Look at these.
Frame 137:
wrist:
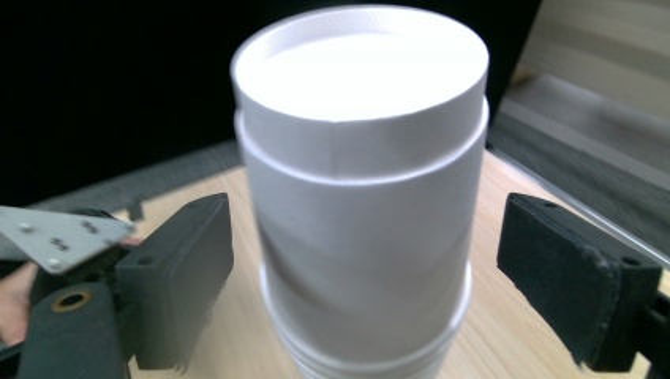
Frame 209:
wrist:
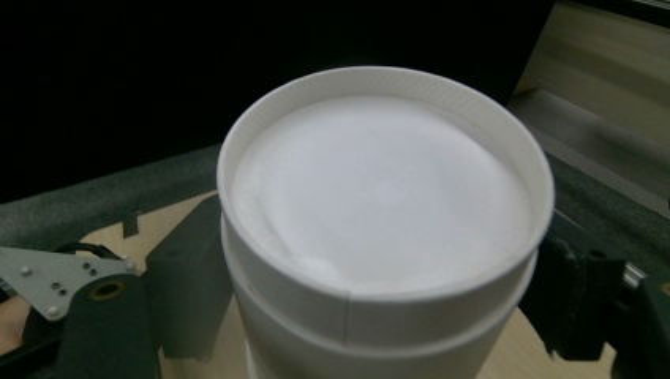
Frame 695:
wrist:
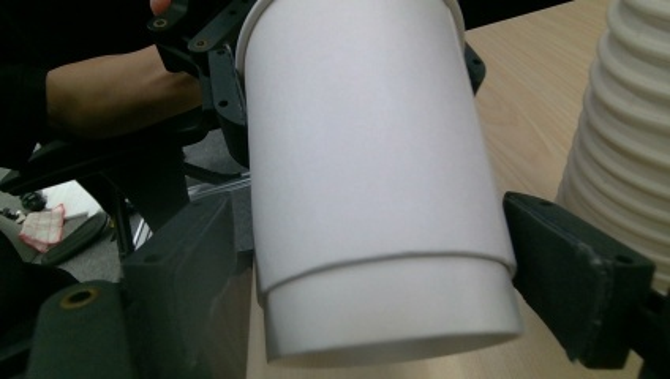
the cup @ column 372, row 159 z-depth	7 cm
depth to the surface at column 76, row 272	122 cm
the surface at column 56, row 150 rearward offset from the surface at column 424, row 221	32 cm
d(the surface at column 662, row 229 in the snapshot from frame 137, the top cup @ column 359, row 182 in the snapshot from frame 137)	160 cm
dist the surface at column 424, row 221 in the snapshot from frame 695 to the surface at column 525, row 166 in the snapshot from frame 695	25 cm
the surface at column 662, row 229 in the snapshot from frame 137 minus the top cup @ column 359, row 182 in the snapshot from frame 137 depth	111 cm
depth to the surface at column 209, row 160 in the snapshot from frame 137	140 cm
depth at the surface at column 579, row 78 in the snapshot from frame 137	139 cm
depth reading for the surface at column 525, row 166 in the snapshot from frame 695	28 cm
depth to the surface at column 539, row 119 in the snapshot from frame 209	177 cm
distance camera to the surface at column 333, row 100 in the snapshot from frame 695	8 cm
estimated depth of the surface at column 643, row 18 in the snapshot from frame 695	11 cm
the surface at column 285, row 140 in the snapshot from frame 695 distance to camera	8 cm
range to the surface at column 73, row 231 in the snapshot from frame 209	136 cm
